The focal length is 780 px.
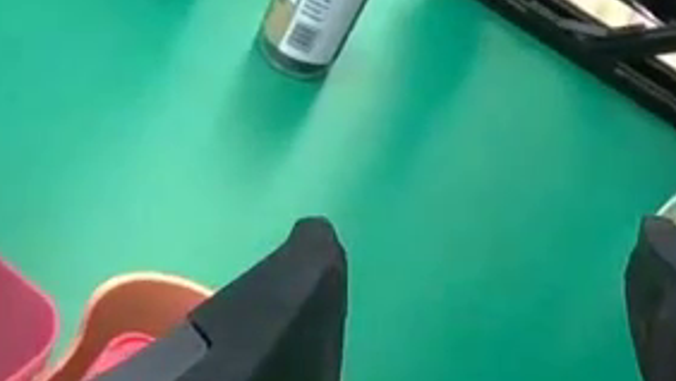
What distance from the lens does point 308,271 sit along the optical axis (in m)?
0.088

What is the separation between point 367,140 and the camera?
0.532 metres

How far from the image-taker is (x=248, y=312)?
7.8 cm

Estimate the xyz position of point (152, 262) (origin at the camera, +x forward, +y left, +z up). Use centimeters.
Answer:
(41.0, 9.3, -3.6)

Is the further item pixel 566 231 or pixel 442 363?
pixel 566 231

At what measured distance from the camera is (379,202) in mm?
500

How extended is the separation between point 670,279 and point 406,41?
1.817 feet

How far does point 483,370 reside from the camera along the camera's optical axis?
44.6cm

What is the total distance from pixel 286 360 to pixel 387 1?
1.990ft

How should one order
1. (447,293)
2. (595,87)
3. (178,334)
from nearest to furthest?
(178,334) < (447,293) < (595,87)

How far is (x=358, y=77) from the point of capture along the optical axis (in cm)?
57.0

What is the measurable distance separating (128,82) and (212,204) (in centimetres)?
9.9

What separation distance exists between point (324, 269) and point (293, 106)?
44.3 cm

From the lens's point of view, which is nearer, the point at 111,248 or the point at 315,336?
the point at 315,336

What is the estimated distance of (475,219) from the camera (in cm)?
52.4

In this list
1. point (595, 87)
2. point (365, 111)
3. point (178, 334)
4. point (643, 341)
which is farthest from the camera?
point (595, 87)

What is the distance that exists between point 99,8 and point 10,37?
0.210 ft

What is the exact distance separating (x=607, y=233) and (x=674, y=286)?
1.676 ft

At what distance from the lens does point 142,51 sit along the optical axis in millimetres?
503

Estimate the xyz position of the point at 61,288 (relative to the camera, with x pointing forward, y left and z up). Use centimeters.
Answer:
(38.3, 12.9, -4.5)

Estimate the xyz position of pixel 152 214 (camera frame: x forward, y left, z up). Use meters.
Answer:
(0.428, 0.098, -0.012)

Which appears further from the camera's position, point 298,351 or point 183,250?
point 183,250

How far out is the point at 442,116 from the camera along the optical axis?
0.582 metres
